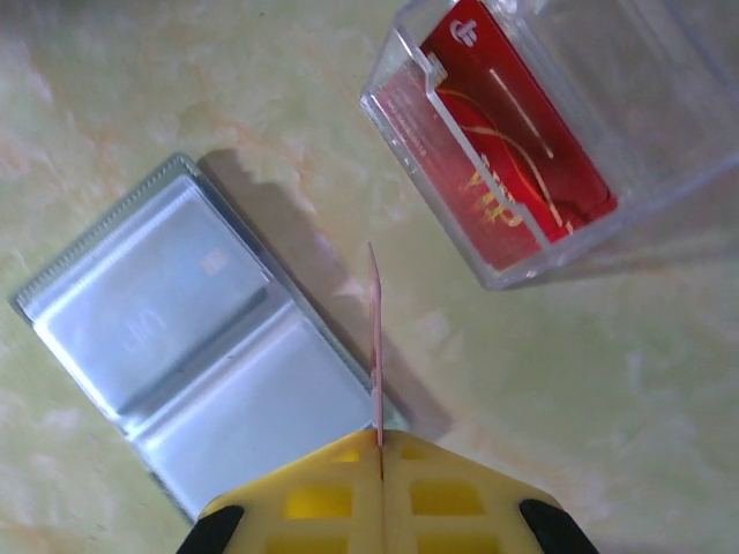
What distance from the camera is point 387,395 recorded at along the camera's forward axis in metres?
0.20

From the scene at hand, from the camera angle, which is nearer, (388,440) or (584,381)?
(388,440)

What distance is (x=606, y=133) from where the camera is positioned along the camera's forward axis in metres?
0.20

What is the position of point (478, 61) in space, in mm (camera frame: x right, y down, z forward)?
(37, -75, 155)

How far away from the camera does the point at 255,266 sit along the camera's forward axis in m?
0.19

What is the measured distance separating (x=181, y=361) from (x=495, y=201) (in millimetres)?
145

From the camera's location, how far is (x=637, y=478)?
193 mm

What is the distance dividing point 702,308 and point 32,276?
301 mm

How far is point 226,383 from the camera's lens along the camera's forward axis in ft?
0.64

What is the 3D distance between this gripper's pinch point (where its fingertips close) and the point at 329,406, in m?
0.10

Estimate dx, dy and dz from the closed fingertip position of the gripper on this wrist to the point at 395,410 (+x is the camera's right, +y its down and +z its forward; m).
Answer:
(0.008, 0.022, 0.104)

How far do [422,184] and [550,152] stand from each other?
0.06 metres

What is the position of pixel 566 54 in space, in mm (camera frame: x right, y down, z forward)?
(85, -98, 196)

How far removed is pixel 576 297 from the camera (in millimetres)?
195

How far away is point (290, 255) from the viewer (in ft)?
0.66

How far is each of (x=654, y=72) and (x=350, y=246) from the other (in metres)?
0.15

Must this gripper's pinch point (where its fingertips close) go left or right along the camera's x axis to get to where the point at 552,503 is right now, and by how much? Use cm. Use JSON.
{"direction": "right", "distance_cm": 2.3}

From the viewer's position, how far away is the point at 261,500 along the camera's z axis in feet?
0.21

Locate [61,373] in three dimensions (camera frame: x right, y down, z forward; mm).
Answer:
(-144, 44, 206)

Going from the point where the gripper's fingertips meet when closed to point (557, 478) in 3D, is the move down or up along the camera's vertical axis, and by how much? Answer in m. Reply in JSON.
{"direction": "down", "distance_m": 0.051}

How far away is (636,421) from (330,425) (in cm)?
13.3

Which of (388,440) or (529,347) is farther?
(529,347)

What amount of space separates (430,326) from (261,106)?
0.12 meters

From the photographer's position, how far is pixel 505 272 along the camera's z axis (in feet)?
0.64
